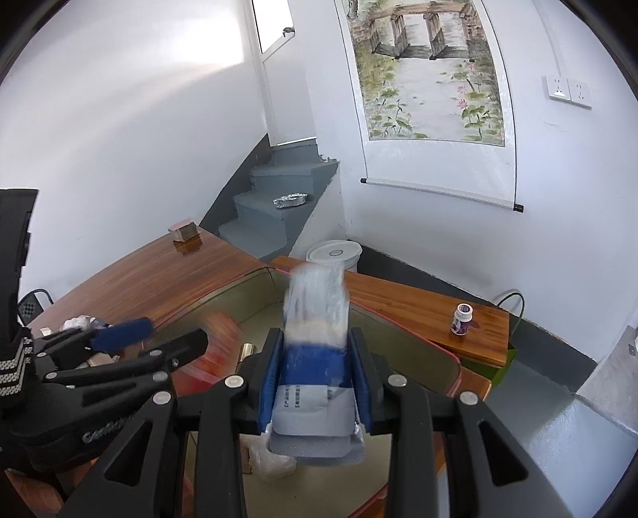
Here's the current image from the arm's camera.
Of the pair point <219, 202> and the blue-and-white packet at <315, 347>, the one farther out is point <219, 202>.
Of the two, point <325, 373> and point <313, 136>, the one nearest the camera is point <325, 373>.
The photo places point <423, 150> at a depth of 34.1 inches.
